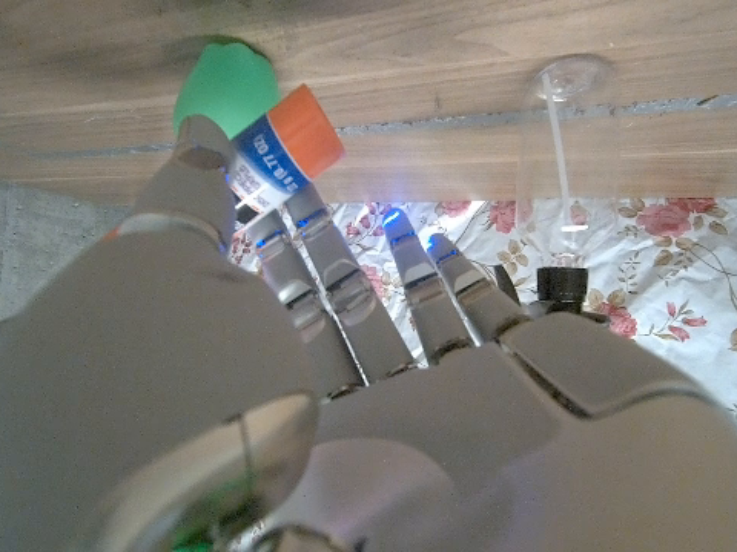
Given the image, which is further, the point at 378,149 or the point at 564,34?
the point at 378,149

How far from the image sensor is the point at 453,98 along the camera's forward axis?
10.44 inches

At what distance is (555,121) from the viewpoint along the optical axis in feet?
0.742

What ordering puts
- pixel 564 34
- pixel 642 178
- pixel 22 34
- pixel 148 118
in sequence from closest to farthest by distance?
pixel 564 34 < pixel 22 34 < pixel 148 118 < pixel 642 178

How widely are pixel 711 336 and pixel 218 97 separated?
58.0cm

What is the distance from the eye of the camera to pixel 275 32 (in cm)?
21.5

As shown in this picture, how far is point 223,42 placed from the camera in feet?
0.743

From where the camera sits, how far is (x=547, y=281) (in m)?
0.223

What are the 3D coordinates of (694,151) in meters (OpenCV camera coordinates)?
(0.316, -0.111, 0.315)

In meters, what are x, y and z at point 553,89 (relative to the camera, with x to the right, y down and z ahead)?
(0.126, -0.116, 0.228)

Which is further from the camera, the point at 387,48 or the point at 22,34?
the point at 22,34

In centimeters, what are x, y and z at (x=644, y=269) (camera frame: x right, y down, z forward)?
(37.5, -0.8, 44.4)

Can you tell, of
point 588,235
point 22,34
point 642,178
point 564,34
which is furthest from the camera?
point 642,178

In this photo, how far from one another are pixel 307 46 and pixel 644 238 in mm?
484

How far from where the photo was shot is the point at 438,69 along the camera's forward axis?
23.4 centimetres

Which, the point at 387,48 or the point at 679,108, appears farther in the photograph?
the point at 679,108

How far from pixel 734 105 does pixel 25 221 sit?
37.88 inches

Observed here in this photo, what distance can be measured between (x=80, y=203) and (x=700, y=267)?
105.1 centimetres

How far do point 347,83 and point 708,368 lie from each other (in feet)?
1.720

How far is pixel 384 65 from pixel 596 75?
14.0cm

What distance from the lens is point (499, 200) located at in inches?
20.71

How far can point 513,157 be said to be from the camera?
0.363m

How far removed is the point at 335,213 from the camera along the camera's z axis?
628 mm
